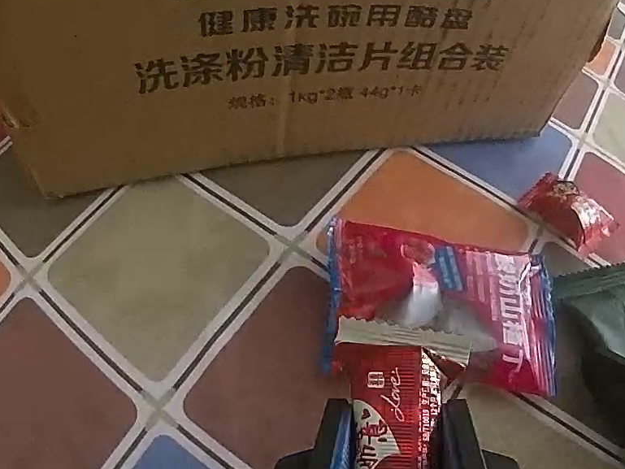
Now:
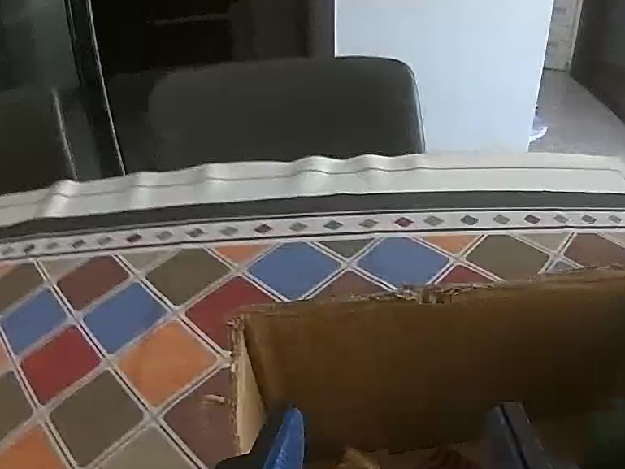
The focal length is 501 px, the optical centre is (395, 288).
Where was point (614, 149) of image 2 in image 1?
out of view
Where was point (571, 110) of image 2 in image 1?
out of view
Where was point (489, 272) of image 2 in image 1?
out of view
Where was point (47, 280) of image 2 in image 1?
out of view
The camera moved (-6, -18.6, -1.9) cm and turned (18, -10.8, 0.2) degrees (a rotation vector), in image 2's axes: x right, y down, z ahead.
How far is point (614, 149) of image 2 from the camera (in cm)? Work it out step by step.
Match in image 1: out of view, so can't triangulate
Depth ~ 231.5 cm
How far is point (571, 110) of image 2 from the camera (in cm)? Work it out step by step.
Match in image 1: out of view, so can't triangulate
Depth ~ 267.5 cm
